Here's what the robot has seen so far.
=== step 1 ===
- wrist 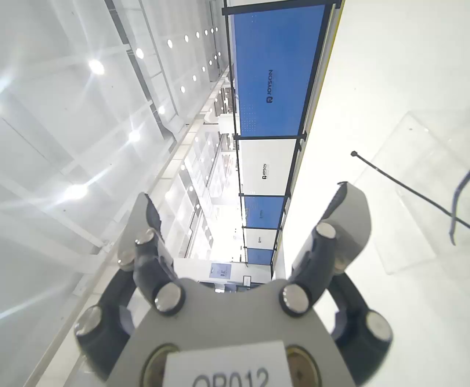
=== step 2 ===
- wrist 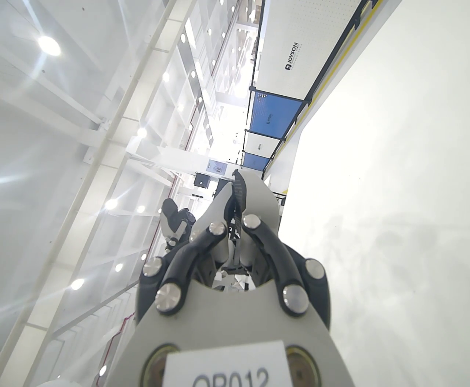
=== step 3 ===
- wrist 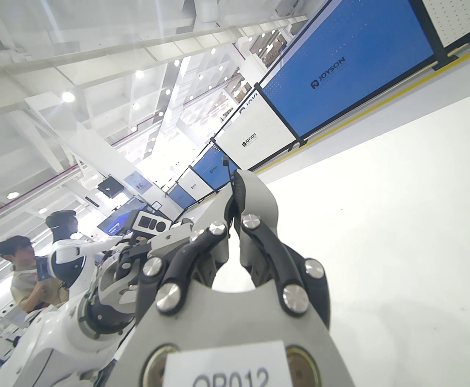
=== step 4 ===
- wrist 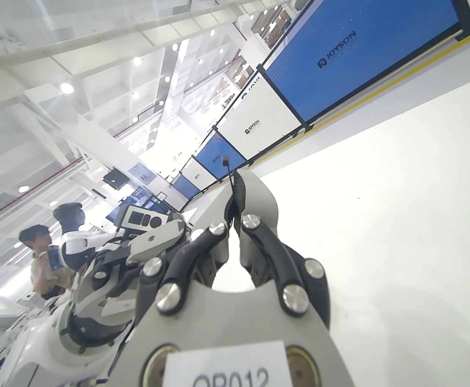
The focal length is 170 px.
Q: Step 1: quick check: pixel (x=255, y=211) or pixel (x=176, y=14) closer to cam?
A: Comparing how far pixel (x=255, y=211) and pixel (x=176, y=14) are from the camera, the nearer is pixel (x=255, y=211).
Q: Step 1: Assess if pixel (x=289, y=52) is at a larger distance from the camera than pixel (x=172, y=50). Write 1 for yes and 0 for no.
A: 0
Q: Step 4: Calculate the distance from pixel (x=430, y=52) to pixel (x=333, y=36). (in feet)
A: Pixel (x=430, y=52) and pixel (x=333, y=36) are 2.5ft apart.
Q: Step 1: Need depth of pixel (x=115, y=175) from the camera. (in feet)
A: Pixel (x=115, y=175) is at a depth of 10.6ft.
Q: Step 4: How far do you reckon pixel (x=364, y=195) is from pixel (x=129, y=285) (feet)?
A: Measured point to point, pixel (x=364, y=195) and pixel (x=129, y=285) are 1.1ft apart.
